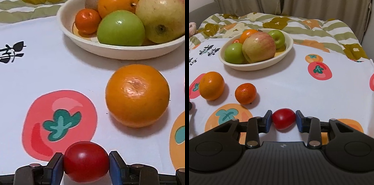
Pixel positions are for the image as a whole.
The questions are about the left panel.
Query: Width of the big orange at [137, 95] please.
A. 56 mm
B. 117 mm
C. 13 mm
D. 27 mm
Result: A. 56 mm
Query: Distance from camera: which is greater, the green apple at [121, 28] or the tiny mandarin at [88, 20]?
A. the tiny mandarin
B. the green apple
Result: A. the tiny mandarin
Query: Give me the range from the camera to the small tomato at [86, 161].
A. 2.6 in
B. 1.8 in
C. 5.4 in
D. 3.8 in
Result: C. 5.4 in
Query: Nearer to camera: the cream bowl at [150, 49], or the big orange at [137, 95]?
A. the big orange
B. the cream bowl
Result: A. the big orange
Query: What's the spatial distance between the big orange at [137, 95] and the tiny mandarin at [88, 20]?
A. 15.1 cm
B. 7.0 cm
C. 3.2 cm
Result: A. 15.1 cm
